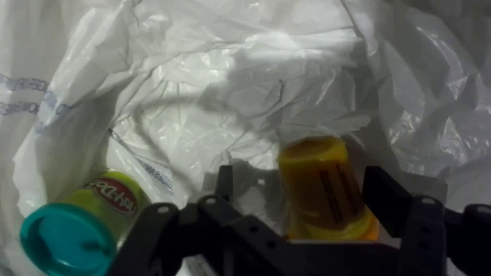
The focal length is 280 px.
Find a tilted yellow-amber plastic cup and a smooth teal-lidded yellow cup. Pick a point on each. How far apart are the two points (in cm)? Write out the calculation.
Tilted yellow-amber plastic cup: at (324, 195), depth ≈ 13.8 cm
Smooth teal-lidded yellow cup: at (82, 232), depth ≈ 15.1 cm
Offset in the image plane ≈ 12.8 cm
Depth offset = 15.1 - 13.8 = 1.3 cm
Straight-line distance = √(offset in the image plane² + depth offset²) = √(12.8² + 1.3²) = 12.9 cm
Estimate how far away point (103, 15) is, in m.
0.13
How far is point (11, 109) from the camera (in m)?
0.13
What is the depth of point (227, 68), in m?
0.16
